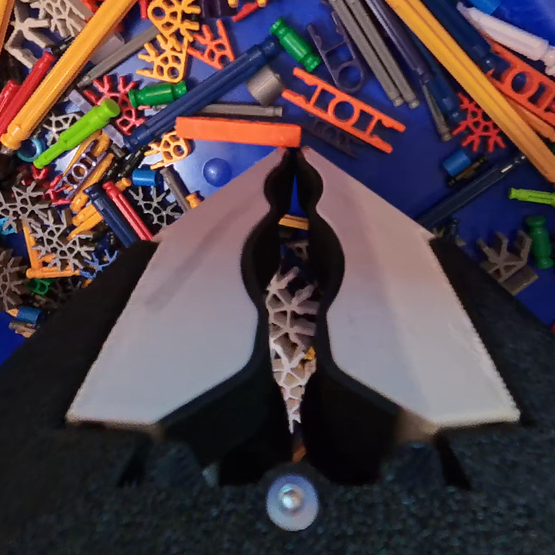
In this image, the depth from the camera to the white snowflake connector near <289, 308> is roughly 15.7 cm.
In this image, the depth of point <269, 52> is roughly 12.8 cm.
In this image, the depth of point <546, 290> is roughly 16.0 cm.
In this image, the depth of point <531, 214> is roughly 14.8 cm.
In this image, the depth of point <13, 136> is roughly 14.4 cm.
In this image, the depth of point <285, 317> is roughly 16.2 cm.
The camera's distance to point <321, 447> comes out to 19.0 cm.
